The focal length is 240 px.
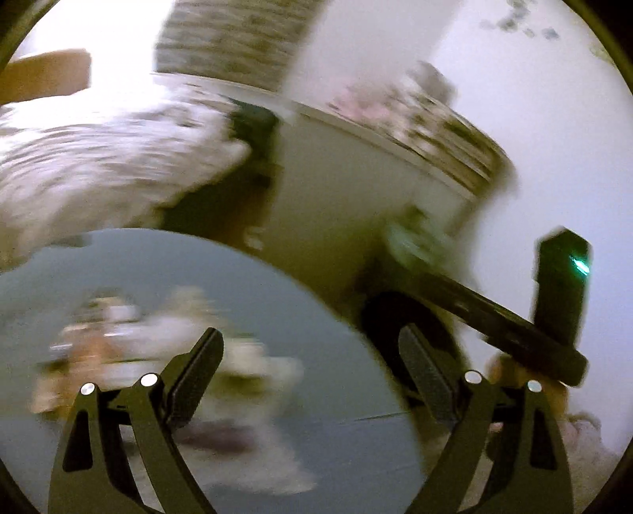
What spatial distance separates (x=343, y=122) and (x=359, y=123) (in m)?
0.316

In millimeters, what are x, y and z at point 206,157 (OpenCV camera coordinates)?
(-396, -401, 795)

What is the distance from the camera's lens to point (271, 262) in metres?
0.807

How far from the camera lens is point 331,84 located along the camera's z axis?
134.1 centimetres

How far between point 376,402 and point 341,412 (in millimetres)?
48

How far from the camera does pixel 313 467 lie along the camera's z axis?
15.8 cm

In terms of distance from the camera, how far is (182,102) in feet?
3.558

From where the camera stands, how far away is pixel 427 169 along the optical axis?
0.582 m

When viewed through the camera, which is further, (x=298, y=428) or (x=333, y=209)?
(x=333, y=209)

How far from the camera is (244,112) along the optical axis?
1249 mm

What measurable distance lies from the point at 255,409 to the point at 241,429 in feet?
0.082

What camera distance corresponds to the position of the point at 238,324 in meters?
0.247

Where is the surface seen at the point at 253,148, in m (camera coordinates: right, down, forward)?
(-0.347, -0.692, 1.311)

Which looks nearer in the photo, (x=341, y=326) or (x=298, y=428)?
(x=298, y=428)

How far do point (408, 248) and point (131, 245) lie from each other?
544 mm

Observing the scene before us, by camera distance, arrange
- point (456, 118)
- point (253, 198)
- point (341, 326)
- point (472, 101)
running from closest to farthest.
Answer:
point (341, 326) → point (456, 118) → point (472, 101) → point (253, 198)

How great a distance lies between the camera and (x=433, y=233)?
0.611m

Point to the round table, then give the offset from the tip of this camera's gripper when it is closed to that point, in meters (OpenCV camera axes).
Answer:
(277,301), offset (-0.041, 0.010, 0.162)
